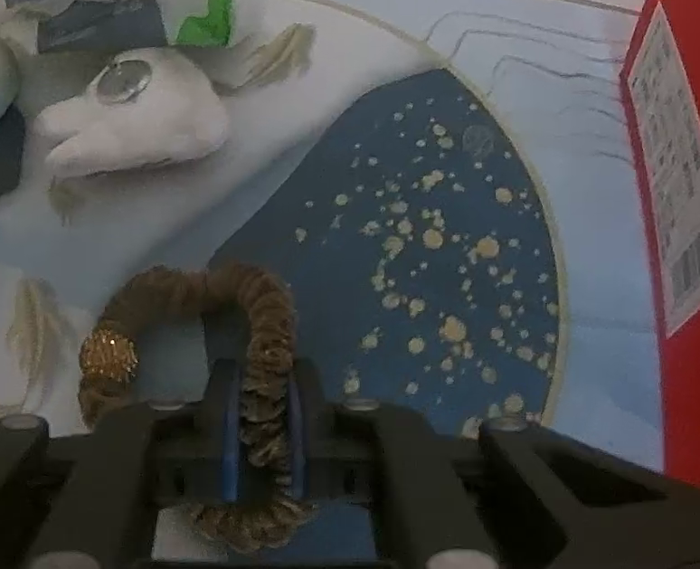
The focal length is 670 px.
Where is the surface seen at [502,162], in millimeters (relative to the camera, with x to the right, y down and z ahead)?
(50, -39, 213)

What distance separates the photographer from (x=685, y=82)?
17.4cm

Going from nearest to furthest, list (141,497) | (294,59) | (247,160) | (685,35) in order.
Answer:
(141,497)
(685,35)
(247,160)
(294,59)

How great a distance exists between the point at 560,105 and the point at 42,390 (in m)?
0.19

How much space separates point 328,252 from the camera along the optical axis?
196 millimetres

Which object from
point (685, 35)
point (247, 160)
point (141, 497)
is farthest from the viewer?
point (247, 160)

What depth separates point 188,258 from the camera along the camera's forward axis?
19.3cm

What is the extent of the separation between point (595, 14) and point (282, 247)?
0.17 meters

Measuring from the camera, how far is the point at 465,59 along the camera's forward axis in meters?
0.23

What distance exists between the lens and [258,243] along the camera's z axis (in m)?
0.20

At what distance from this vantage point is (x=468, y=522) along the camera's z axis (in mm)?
69

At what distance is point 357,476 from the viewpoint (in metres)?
0.10

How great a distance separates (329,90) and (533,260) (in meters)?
0.09

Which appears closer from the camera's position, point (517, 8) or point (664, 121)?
point (664, 121)

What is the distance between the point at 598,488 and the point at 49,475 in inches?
2.80

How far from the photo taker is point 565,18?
0.25 meters

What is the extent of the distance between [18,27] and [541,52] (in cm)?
19.0

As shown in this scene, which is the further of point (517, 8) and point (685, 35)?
point (517, 8)

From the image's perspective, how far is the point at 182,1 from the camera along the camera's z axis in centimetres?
18.8

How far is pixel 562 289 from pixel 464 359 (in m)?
0.04

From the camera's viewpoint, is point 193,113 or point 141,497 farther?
point 193,113

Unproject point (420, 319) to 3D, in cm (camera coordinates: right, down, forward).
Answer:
(2.0, 1.0, 18.7)

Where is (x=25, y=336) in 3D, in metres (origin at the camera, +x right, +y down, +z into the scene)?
(-0.093, 0.017, 0.178)
